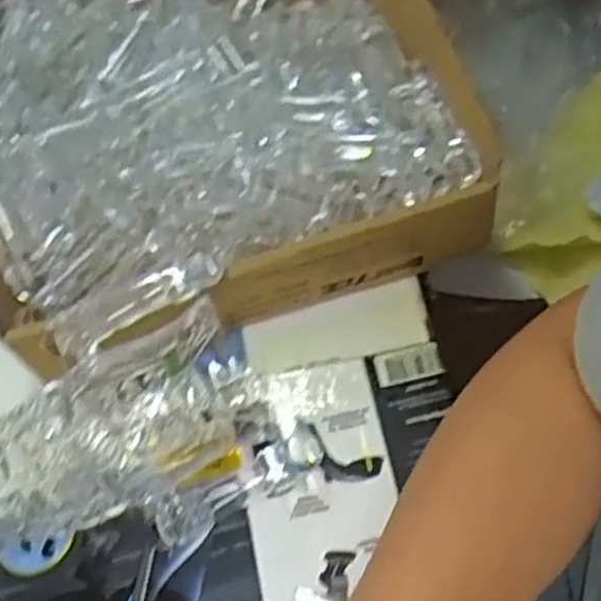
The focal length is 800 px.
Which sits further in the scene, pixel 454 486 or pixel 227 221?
pixel 227 221

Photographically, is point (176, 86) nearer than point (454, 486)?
No

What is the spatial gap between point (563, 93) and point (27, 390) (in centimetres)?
48.4

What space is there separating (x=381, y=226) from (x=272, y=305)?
77 millimetres

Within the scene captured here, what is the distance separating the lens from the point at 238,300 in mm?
442

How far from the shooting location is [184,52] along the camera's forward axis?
472mm

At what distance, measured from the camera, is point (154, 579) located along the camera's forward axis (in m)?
0.396

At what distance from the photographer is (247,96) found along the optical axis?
463mm

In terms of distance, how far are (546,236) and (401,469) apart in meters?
0.297

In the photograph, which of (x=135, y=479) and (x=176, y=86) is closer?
(x=135, y=479)

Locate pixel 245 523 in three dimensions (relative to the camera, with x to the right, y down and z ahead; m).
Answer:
(-0.028, 0.114, 0.403)

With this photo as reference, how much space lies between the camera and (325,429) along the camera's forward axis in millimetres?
427

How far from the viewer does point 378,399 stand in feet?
1.421

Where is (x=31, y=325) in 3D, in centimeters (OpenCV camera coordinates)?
(-13.8, 1.4, 42.1)

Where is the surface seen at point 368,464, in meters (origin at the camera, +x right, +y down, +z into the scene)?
(0.036, 0.086, 0.411)

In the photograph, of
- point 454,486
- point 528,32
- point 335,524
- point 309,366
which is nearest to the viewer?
point 454,486

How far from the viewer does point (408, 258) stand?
0.450 m

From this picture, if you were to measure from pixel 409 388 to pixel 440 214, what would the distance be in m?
0.096

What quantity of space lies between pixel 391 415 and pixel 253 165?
0.502 feet

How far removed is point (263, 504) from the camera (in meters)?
0.405

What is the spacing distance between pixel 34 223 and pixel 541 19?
0.534m

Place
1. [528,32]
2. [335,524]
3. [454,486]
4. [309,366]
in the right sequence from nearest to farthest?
[454,486]
[335,524]
[309,366]
[528,32]

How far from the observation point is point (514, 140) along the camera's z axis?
0.618m
